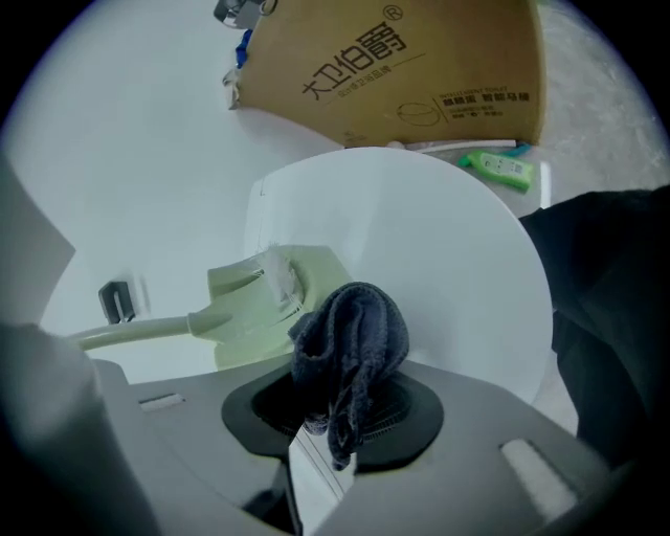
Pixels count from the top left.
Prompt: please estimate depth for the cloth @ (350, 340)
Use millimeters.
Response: 66 millimeters.

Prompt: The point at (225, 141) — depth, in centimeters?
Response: 41.8 centimeters.

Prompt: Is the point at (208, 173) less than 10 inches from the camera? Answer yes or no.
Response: No.

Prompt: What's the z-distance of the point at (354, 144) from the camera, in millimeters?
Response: 641 millimeters.

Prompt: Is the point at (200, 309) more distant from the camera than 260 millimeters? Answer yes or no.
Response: Yes.

